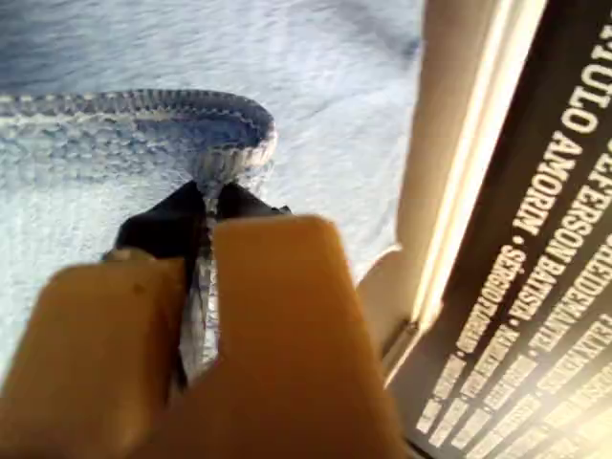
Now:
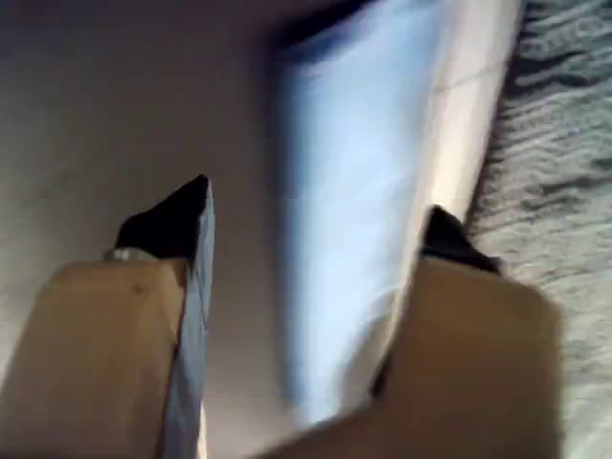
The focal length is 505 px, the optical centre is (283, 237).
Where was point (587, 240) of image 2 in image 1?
out of view
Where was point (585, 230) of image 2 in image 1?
out of view
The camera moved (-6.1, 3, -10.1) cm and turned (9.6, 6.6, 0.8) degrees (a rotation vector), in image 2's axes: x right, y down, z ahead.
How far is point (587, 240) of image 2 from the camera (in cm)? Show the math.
In image 1: out of view, so can't triangulate
Estimated depth ~ 43.3 cm
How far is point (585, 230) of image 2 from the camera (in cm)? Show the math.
In image 1: out of view, so can't triangulate
Estimated depth ~ 43.0 cm
